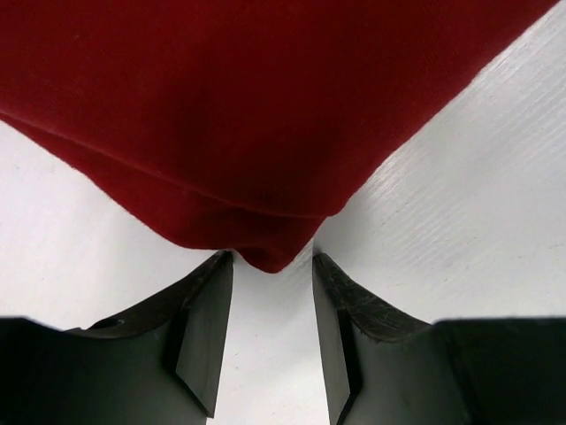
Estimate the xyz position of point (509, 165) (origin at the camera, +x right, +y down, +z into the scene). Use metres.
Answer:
(0.079, -0.018, 0.120)

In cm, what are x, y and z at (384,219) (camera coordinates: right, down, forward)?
(3.9, 0.1, 13.5)

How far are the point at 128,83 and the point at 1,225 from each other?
10.7 cm

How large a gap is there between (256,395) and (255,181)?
0.148 m

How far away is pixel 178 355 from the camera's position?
2.85 inches

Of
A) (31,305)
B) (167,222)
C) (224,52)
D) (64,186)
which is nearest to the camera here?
(224,52)

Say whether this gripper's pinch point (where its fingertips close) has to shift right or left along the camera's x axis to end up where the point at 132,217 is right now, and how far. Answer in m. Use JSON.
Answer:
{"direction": "left", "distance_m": 0.058}

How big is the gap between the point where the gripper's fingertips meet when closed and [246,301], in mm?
30

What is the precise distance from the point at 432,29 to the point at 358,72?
0.76 inches

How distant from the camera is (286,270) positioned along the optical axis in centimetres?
15.2

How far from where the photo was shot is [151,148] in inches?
3.98

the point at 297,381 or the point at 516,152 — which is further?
the point at 297,381

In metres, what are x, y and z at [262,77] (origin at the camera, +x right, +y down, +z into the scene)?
(-0.006, -0.038, 0.093)

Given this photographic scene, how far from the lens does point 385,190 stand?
12.9cm

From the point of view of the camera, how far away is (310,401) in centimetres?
20.0

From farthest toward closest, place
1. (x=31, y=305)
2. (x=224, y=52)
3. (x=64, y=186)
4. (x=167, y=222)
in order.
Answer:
(x=31, y=305), (x=64, y=186), (x=167, y=222), (x=224, y=52)

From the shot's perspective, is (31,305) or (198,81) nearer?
(198,81)

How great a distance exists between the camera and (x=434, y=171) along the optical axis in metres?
0.124

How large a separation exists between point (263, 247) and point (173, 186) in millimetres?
37

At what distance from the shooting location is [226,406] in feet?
0.687

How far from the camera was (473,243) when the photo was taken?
138 millimetres

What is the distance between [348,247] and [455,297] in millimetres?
55

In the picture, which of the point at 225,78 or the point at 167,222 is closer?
the point at 225,78

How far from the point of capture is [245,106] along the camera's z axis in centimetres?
9.7

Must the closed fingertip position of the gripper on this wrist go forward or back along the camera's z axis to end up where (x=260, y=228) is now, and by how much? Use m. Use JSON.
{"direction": "back", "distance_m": 0.032}

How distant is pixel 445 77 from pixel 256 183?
59 mm

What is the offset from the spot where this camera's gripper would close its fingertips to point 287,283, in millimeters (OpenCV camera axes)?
(7, 13, 6)
